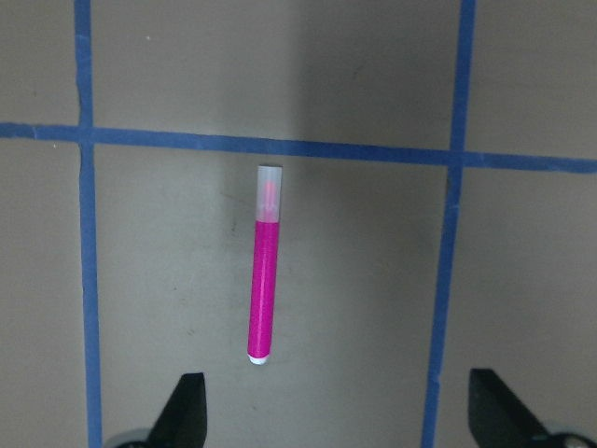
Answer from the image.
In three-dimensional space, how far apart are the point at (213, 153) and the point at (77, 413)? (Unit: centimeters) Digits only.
19
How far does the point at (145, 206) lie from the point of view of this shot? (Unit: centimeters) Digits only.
26
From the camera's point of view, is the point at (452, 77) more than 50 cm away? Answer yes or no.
No.
